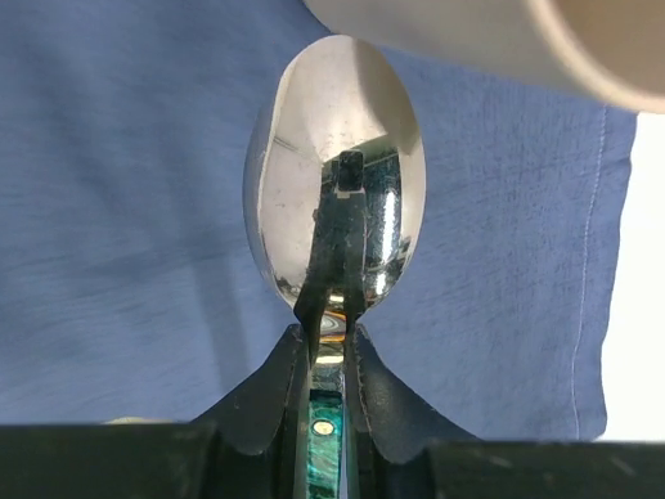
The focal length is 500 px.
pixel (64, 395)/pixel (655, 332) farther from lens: Pixel (655, 332)
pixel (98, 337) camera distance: 191 millimeters
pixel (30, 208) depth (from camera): 167 millimeters
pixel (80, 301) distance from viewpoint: 184 millimeters
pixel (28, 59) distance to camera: 154 millimeters
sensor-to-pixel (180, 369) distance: 208 millimeters
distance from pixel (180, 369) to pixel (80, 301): 50 millimeters
